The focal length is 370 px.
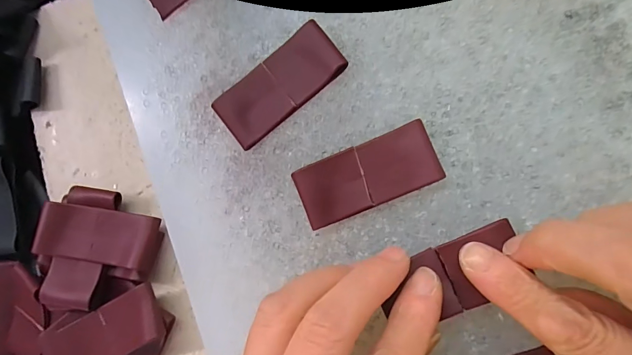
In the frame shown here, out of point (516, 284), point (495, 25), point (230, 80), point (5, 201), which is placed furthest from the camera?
point (5, 201)

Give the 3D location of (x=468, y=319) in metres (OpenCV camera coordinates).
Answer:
(0.063, 0.059, 0.152)

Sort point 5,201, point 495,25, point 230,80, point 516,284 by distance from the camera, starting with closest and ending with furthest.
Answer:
1. point 516,284
2. point 495,25
3. point 230,80
4. point 5,201

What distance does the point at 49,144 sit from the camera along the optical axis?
219mm

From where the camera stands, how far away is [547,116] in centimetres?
15.1

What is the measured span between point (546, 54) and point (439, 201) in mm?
75

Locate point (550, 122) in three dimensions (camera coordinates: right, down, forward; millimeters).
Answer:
(96, -23, 151)

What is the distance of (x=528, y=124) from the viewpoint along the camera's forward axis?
15.2cm

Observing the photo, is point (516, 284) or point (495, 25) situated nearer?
point (516, 284)

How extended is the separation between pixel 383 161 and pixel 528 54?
7.5 centimetres

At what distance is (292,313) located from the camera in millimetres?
125

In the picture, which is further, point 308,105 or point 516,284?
point 308,105

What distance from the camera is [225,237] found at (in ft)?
0.57

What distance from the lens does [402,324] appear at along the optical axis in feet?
0.43

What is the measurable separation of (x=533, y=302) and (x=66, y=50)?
0.27 metres

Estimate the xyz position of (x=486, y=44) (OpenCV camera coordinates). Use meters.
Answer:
(0.073, -0.057, 0.157)

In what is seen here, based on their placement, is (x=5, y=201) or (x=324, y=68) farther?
(x=5, y=201)

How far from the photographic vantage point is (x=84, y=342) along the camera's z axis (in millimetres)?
185

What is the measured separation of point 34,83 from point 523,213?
0.881ft

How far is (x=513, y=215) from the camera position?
0.15 meters

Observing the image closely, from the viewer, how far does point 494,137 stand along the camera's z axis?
0.15 m

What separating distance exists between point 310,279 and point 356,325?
27 mm

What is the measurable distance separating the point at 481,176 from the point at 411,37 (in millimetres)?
68
